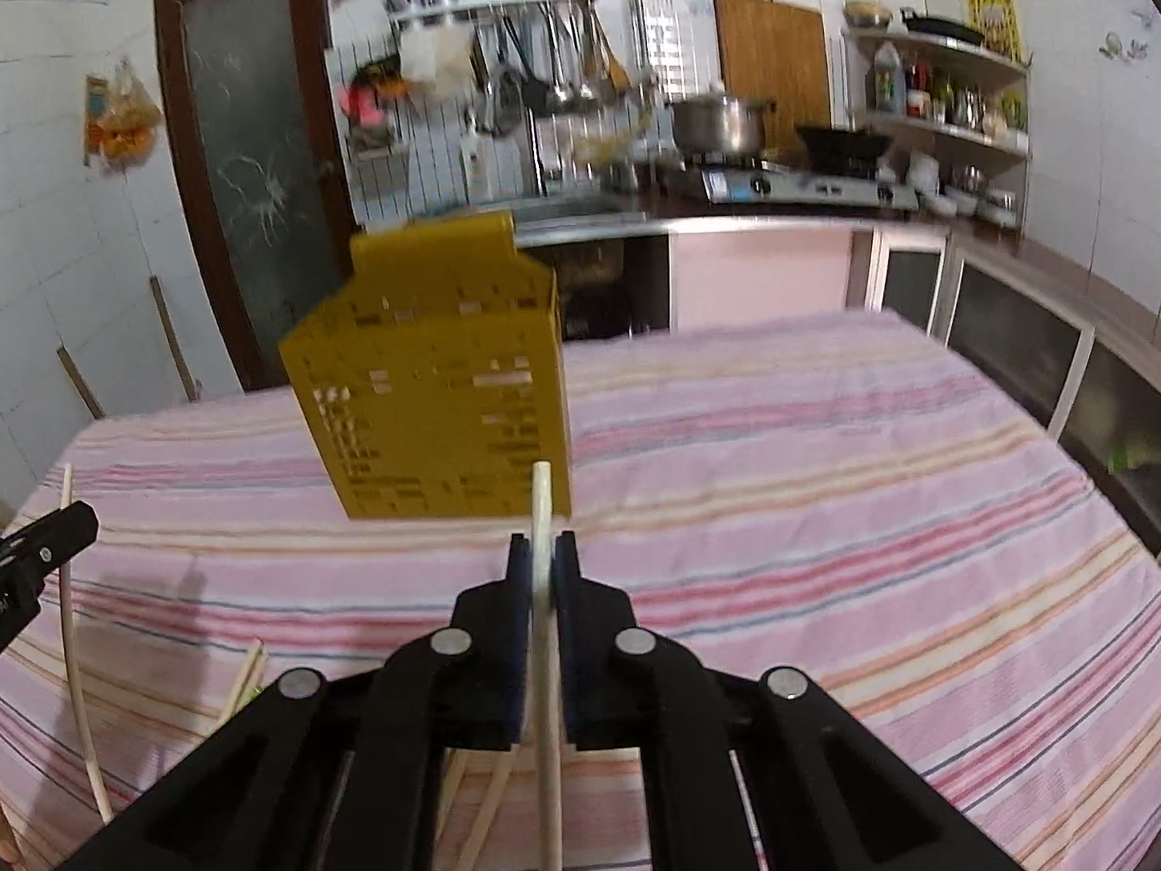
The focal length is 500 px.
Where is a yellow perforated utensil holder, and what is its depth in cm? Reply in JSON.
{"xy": [433, 404], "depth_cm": 25.7}
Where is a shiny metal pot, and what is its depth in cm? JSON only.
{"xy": [717, 125], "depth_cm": 98.3}
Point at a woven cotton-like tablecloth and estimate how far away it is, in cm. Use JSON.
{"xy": [817, 469], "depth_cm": 28.6}
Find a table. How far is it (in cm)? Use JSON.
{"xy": [857, 452], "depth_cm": 29.3}
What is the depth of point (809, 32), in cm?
110.6
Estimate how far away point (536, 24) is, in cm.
107.4
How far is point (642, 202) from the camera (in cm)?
111.2
